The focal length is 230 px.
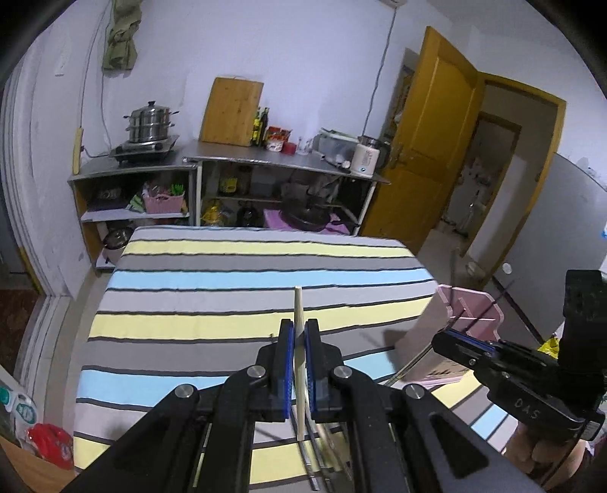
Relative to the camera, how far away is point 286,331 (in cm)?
10.6

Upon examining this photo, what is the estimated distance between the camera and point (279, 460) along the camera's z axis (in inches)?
7.75

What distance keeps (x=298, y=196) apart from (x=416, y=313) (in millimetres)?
1242

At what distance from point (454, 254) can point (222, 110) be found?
300.8 cm

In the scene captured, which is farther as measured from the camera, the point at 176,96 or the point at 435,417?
the point at 176,96

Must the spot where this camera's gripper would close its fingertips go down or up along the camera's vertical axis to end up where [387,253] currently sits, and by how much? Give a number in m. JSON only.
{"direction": "up", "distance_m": 0.066}

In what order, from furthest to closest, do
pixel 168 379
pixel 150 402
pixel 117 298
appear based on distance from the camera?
pixel 117 298 → pixel 168 379 → pixel 150 402

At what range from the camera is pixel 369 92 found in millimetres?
1308

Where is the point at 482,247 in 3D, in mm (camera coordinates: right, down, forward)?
(2332, -231, 2315)

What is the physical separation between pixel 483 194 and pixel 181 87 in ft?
14.367

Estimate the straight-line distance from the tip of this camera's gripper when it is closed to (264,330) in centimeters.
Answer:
22.9

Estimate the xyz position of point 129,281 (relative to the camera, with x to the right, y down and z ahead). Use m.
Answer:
(-0.308, 0.029, 0.336)

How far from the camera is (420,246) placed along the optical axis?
2068 mm

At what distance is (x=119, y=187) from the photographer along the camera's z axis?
0.939 m

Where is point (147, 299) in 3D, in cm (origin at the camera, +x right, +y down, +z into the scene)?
(-25.3, 5.7, 32.2)

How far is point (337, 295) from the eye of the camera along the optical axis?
440 mm

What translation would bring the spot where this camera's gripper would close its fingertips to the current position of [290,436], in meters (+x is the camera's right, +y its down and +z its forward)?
(-0.011, 0.171, 0.094)

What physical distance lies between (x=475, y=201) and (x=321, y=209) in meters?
3.448

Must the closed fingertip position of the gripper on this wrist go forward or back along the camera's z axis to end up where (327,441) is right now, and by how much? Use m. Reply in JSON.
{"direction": "forward", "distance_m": 0.094}

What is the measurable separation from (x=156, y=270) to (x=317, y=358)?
403mm

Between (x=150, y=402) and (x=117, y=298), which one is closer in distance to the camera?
(x=150, y=402)

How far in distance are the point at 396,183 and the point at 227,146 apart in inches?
44.72

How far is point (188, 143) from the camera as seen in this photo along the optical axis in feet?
3.804

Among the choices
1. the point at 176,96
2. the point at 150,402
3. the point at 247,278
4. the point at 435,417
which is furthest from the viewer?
the point at 176,96

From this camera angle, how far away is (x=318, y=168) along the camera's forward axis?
45.46 inches

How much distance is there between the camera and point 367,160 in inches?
47.14

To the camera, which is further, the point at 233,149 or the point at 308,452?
the point at 233,149
